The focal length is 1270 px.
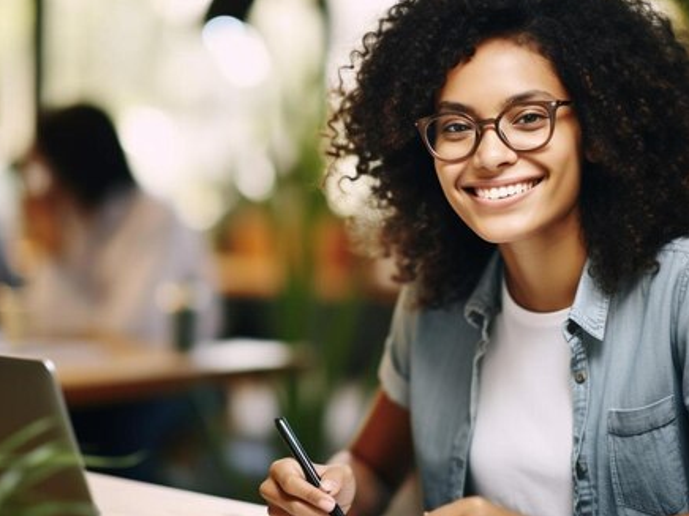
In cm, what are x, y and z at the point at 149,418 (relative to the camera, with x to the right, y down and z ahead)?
(-54, 44, 350)

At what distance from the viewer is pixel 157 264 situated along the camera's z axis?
3.78 metres

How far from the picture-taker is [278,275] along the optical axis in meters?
3.96

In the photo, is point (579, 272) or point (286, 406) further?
point (286, 406)

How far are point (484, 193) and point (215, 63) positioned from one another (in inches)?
194

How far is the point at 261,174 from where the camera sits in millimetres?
5955

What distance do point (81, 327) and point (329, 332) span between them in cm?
75

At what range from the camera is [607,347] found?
60.6 inches

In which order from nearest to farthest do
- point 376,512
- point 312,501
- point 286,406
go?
point 312,501 → point 376,512 → point 286,406

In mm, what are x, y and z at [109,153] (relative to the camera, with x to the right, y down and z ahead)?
(-711, -316, 3863)

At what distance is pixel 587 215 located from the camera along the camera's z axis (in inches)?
64.1

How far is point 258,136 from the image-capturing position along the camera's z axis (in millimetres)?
6042

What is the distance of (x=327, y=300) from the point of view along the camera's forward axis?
5589 mm

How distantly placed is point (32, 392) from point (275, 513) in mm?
489

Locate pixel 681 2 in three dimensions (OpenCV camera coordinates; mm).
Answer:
(1184, -898, 4462)

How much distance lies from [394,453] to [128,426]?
176cm

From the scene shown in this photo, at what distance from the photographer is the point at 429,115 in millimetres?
1671

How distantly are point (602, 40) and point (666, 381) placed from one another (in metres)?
0.43

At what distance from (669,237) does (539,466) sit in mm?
326

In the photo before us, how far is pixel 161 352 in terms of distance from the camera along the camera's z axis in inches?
137

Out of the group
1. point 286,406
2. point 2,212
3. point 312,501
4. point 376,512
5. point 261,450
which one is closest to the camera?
point 312,501

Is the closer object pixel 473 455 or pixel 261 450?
pixel 473 455

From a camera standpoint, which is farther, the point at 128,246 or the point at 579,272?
the point at 128,246
